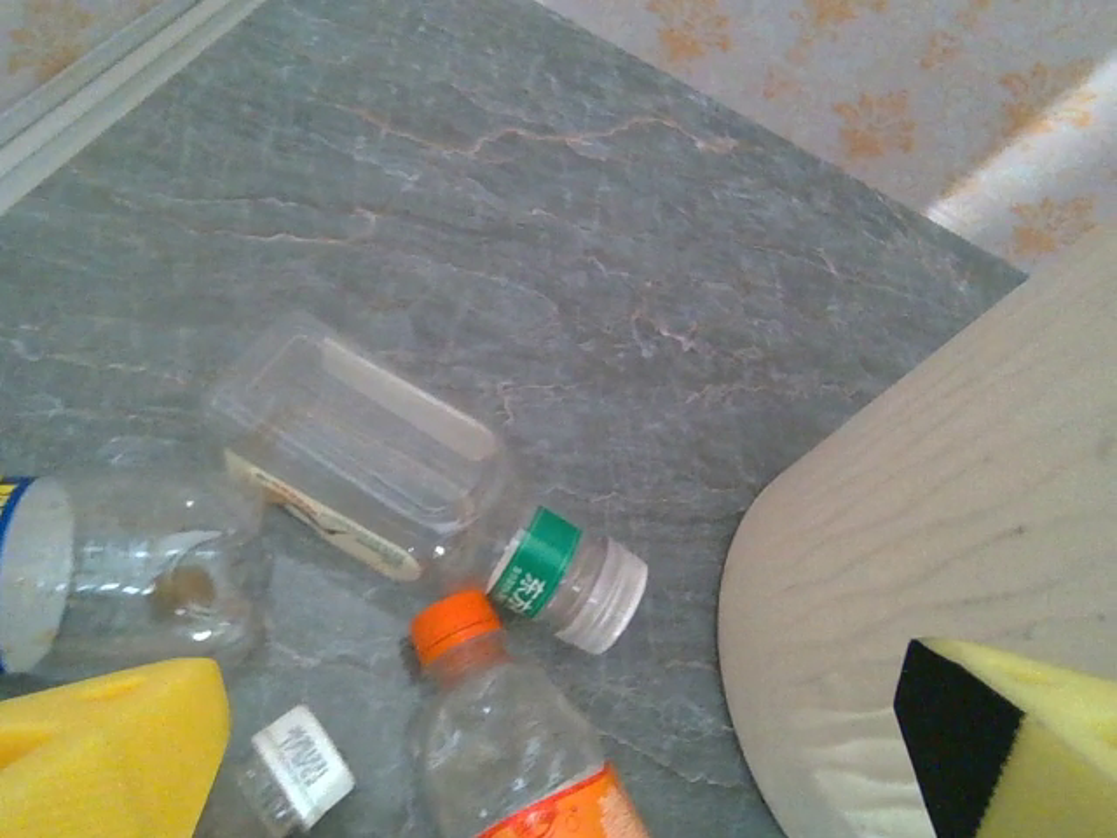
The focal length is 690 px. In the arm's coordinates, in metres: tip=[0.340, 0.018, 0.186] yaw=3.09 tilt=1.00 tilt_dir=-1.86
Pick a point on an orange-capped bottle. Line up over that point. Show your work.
Orange-capped bottle: pixel (508, 735)
Going straight down, the gripper lands at: (392, 750)
Error right in the image: about 0.029 m
Error up in the image: about 0.002 m
Image right, in the arm's axes = (cos(yaw), sin(yaw)) = (cos(3.09), sin(3.09)) = (-0.999, 0.052)
Image up, in the arm's axes = (-sin(yaw), cos(yaw)) = (-0.052, -0.999)
Move = error right * image right + error up * image up = 0.029 * (-0.999, 0.052) + 0.002 * (-0.052, -0.999) = (-0.029, 0.000) m
Target = tip + move = (0.340, 0.018) + (-0.029, 0.000) = (0.311, 0.018) m
Length of the move = sqrt((-0.029)^2 + 0.000^2) = 0.029 m
Lined up already (within 0.02 m)? 0.029 >= 0.02, so no
